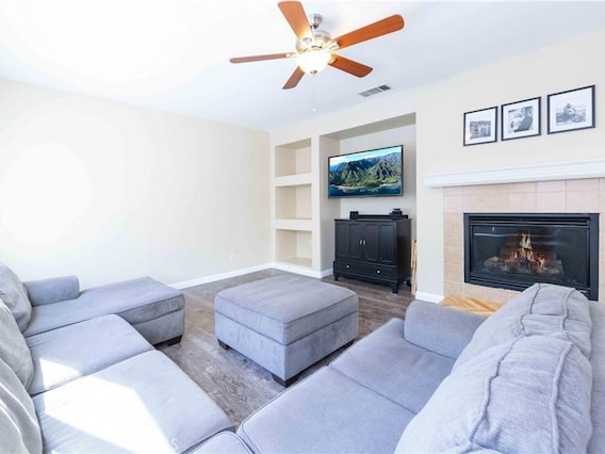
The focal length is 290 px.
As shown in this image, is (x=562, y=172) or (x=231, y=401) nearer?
(x=231, y=401)

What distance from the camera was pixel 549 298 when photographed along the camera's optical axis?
111 centimetres

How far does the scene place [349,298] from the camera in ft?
7.57

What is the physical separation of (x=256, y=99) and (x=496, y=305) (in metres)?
3.44

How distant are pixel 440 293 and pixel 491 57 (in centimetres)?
251

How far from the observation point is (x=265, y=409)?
1.06 meters

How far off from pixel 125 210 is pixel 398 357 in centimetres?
365

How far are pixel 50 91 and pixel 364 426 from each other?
13.9 feet

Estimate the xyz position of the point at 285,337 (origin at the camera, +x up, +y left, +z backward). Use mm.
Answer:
(-707, 110, -1871)

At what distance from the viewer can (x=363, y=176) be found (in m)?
4.43

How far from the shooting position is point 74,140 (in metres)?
3.25

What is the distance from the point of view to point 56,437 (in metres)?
0.93

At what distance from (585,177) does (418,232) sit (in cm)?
155

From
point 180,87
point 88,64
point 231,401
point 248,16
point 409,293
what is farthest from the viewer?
point 409,293

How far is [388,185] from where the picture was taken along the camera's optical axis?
418 cm

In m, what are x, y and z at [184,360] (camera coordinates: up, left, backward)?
(-1.04, 0.92, -2.23)

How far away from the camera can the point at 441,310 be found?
165 centimetres

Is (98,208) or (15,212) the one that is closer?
(15,212)

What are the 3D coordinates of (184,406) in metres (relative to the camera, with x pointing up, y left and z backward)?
(-0.67, 0.44, -1.07)

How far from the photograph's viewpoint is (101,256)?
3491mm

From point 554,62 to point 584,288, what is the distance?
2.05m

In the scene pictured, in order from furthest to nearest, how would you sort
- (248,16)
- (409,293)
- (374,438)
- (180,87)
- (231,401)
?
1. (409,293)
2. (180,87)
3. (248,16)
4. (231,401)
5. (374,438)

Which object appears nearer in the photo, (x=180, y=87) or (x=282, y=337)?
(x=282, y=337)
